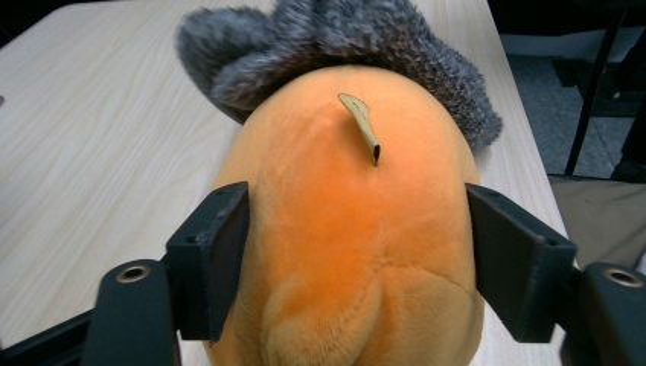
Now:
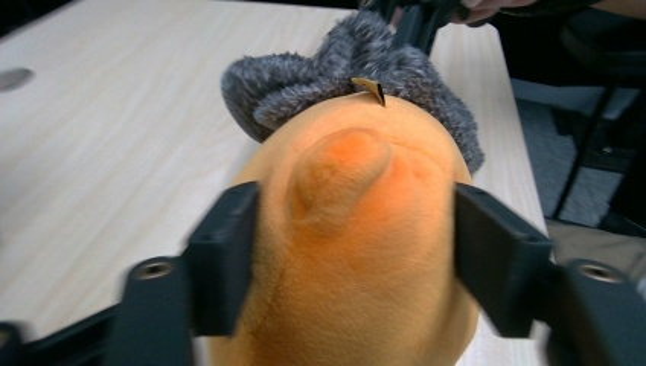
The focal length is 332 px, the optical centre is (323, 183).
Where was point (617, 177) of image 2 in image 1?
[630, 122]
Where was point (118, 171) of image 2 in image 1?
[96, 189]
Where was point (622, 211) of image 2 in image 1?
[636, 158]
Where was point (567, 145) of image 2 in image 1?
[573, 96]
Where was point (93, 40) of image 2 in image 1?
[62, 56]
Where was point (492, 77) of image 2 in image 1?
[480, 33]
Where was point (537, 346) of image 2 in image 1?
hidden
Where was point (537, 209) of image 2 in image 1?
[540, 170]
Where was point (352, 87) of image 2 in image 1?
moved
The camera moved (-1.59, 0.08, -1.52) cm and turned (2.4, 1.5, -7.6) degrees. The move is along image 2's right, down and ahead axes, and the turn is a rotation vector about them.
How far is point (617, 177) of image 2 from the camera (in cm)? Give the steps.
In image 1: (630, 122)
Lens distortion: small
With the camera's turn undone = (630, 122) rotated by (-2.4, -1.5, 7.6) degrees = (617, 177)
Disparity in x = 617 - 617 = 0 px, too small to triangulate
Depth ≈ 110.3 cm
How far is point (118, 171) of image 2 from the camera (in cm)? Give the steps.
In image 1: (96, 189)
Lens distortion: small
With the camera's turn undone = (96, 189) rotated by (-2.4, -1.5, 7.6) degrees = (83, 172)
Disparity in x = 83 - 118 = -35 px
Pixels from centre = 83 - 323 = -240 px
Depth = (focal length * move right - pixels from centre * move ahead) / disparity = (332 * (-1.59) - (-240) * (-1.52)) / (-35) = (-527.88 - 364.8) / (-35) = -892.68 / (-35) = 25.5 cm
